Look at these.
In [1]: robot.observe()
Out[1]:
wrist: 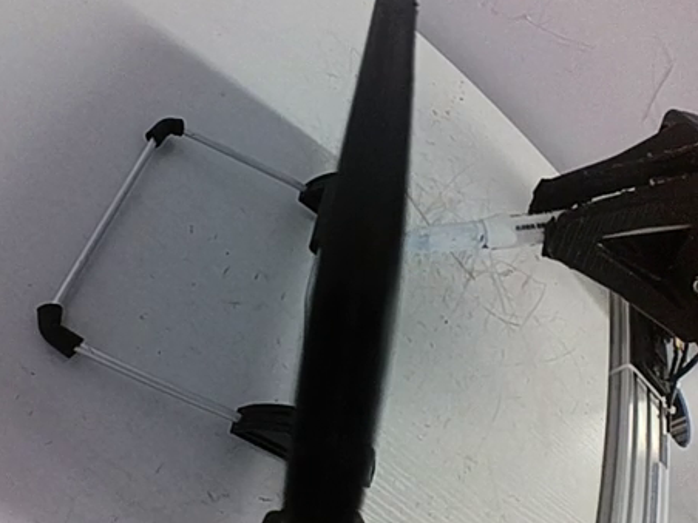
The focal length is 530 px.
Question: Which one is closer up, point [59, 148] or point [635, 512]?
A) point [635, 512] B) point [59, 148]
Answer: B) point [59, 148]

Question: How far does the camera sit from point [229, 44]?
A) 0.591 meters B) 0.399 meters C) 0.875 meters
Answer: B) 0.399 meters

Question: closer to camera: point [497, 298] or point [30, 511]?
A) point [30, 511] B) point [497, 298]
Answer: A) point [30, 511]

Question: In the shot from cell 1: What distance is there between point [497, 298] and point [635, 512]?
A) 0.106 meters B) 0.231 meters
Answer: B) 0.231 meters

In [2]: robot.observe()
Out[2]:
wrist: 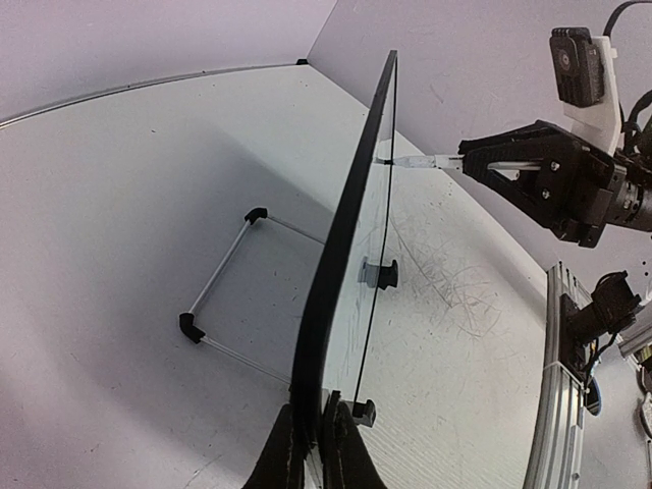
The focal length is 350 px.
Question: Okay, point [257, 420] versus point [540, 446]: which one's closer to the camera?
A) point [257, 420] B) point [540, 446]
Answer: A) point [257, 420]

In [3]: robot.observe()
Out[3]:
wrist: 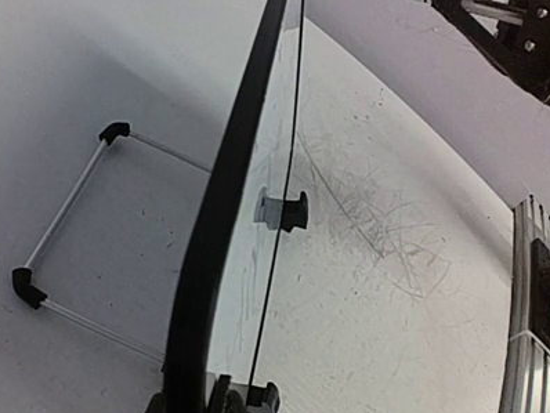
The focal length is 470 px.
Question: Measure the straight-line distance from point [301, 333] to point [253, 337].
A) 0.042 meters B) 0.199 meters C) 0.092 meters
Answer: A) 0.042 meters

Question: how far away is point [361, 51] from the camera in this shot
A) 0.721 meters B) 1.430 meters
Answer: A) 0.721 meters

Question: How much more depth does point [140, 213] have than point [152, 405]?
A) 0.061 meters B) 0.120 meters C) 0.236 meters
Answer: C) 0.236 meters

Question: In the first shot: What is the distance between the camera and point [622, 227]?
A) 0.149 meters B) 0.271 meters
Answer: A) 0.149 meters

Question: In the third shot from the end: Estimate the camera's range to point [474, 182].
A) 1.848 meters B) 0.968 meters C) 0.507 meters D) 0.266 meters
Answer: C) 0.507 meters

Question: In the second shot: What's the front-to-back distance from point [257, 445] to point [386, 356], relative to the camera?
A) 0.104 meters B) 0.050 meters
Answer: A) 0.104 meters

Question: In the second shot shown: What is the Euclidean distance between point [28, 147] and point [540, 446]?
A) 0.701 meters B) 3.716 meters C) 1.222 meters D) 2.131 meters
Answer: A) 0.701 meters

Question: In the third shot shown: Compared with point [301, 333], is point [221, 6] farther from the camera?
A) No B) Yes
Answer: B) Yes

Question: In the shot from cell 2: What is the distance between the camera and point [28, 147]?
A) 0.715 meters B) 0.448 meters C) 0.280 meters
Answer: C) 0.280 meters

